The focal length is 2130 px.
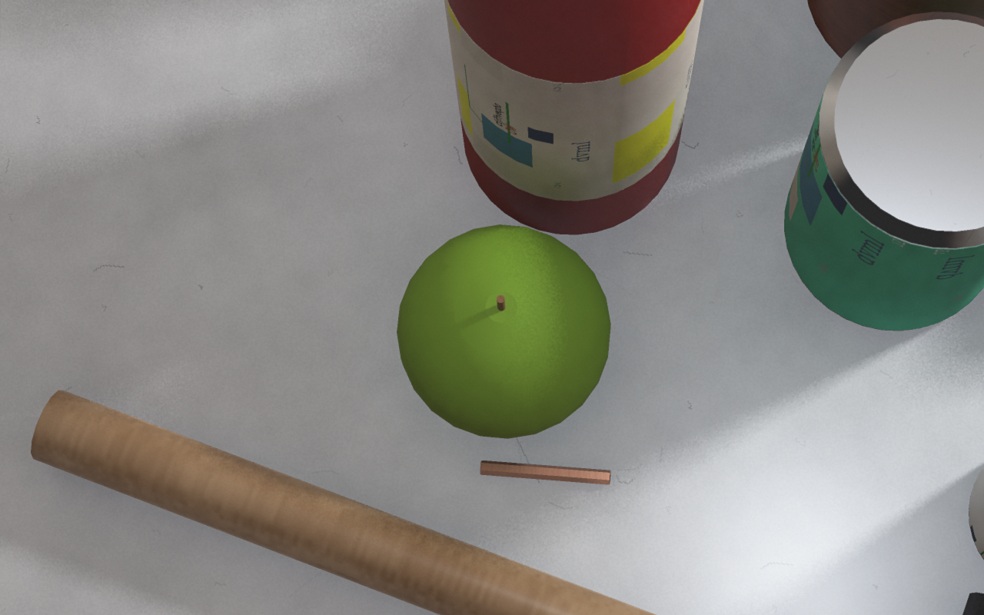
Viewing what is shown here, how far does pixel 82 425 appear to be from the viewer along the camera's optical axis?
699 mm

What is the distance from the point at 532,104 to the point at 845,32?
0.536 ft

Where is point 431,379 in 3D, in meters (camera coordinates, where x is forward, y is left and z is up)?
(0.675, 0.019, -0.023)

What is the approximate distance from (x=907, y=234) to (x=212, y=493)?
238 mm

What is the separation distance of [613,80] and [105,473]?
226 mm

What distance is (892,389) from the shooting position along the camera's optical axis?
720 mm

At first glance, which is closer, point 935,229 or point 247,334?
point 935,229

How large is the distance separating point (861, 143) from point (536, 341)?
4.64 inches

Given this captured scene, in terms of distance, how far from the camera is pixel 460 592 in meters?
0.683

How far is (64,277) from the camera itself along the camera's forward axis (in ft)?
2.423

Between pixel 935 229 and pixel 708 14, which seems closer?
pixel 935 229

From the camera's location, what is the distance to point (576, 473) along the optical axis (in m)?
0.712

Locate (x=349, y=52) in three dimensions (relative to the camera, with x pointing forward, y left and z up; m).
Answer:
(0.756, 0.051, 0.090)

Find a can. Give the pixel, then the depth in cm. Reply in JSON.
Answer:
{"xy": [895, 177], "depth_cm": 62.3}

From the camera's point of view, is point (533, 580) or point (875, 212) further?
point (533, 580)

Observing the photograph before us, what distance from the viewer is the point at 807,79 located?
0.748m

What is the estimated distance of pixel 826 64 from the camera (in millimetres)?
749

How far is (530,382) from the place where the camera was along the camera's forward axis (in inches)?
26.24
